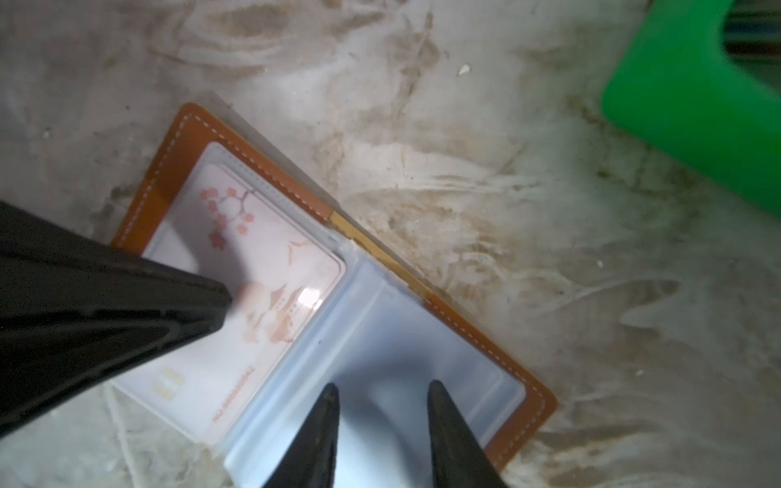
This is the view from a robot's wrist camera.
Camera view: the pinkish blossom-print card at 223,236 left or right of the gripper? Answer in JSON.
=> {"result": "left"}
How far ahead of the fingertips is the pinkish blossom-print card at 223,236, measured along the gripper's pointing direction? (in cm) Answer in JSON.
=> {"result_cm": 2.5}
